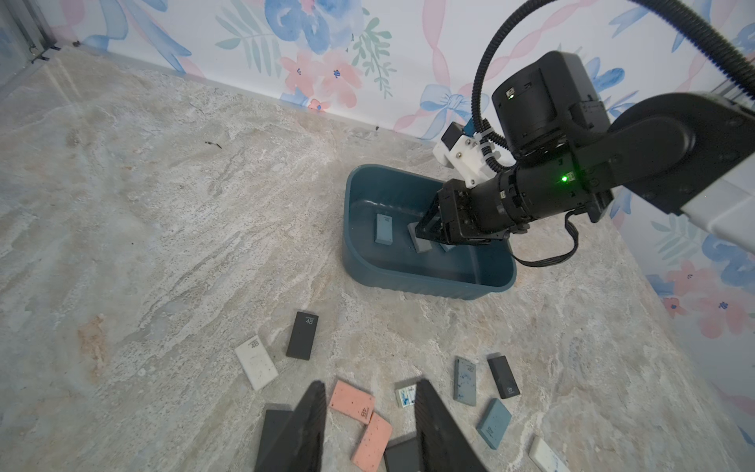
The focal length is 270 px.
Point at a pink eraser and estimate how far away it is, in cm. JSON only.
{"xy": [352, 402], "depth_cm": 26.9}
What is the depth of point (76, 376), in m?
0.22
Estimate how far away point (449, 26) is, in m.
0.44
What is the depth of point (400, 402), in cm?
28.5
